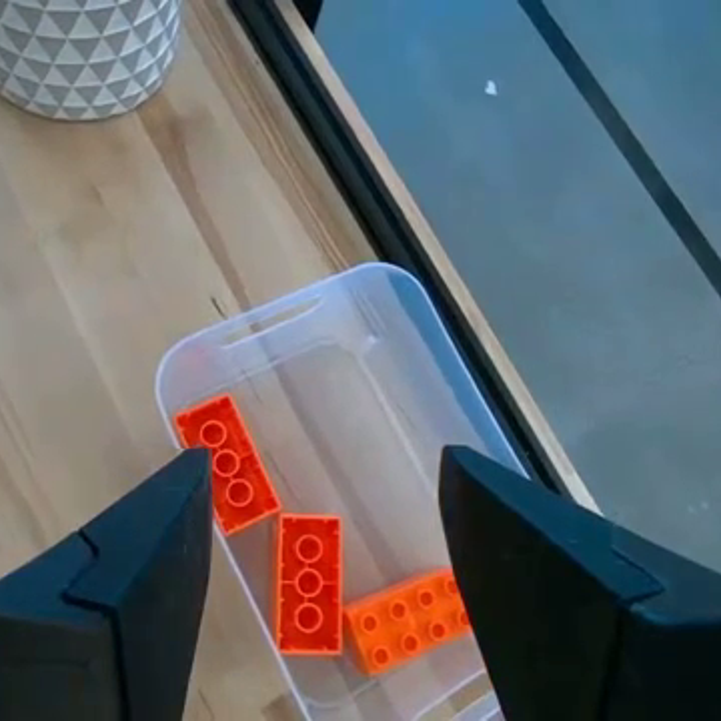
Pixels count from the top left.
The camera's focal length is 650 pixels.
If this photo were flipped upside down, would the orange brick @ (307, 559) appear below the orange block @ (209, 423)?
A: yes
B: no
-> B
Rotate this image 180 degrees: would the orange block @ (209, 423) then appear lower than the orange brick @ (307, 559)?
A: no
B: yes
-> B
